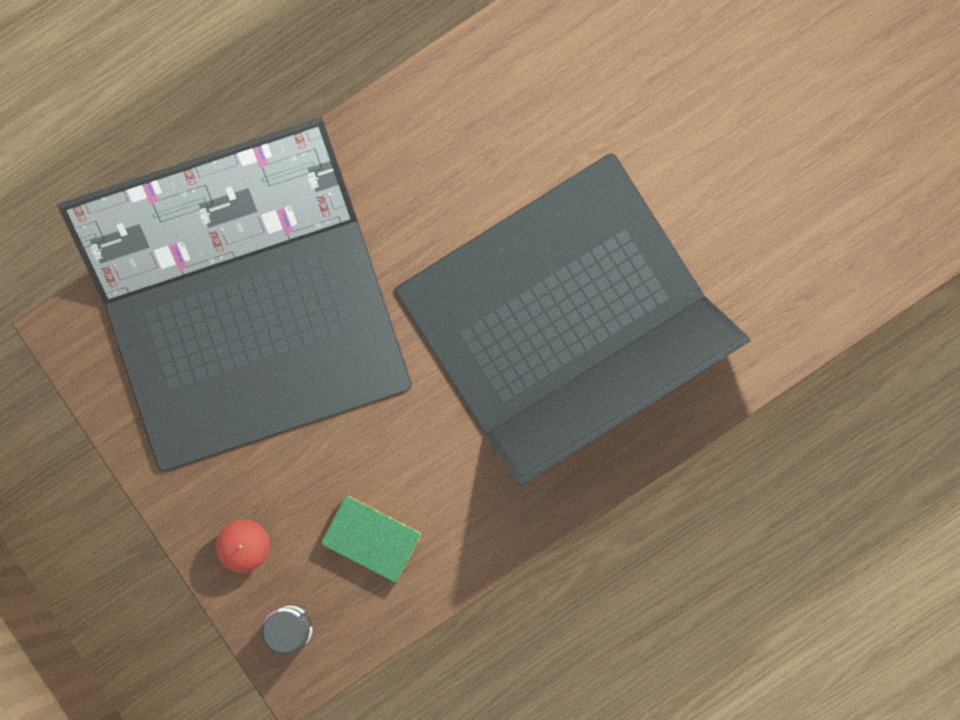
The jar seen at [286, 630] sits 407 cm from the camera.
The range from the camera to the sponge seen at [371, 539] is 419 cm.
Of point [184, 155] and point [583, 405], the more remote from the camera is point [184, 155].
